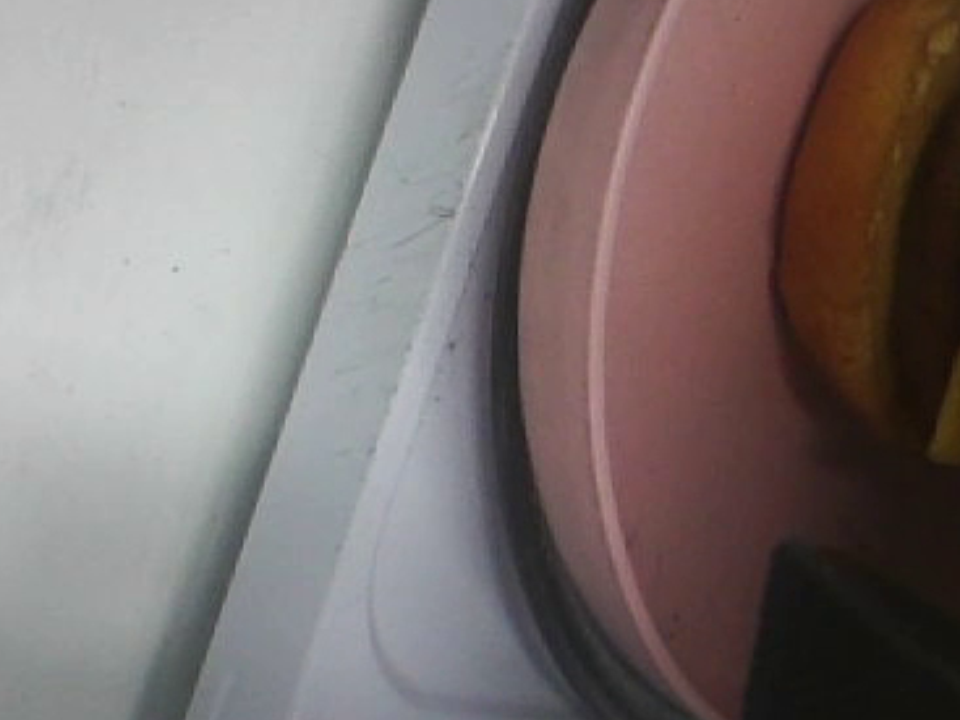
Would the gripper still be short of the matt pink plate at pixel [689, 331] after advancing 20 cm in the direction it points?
nope
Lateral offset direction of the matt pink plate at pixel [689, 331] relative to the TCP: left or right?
right
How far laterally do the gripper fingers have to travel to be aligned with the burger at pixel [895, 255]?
right 11.4 cm
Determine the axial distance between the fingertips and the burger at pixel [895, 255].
approx. 12.7 cm
